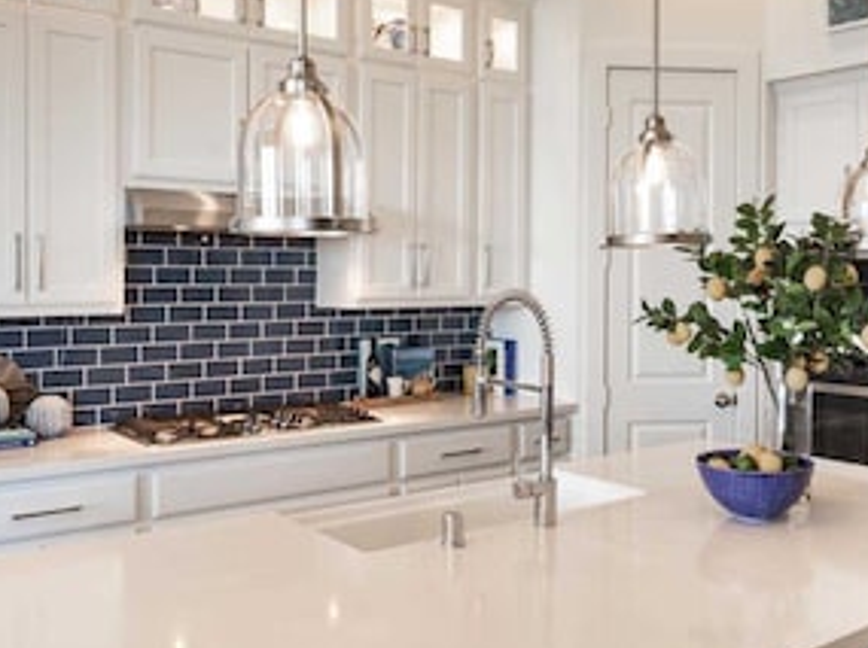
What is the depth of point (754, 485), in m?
2.26
